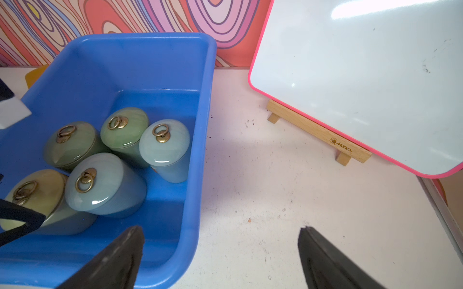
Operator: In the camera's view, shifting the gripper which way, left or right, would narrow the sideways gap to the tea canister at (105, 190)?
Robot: left
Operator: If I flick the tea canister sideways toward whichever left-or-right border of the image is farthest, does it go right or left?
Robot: right
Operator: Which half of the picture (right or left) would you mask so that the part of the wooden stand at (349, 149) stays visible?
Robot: left
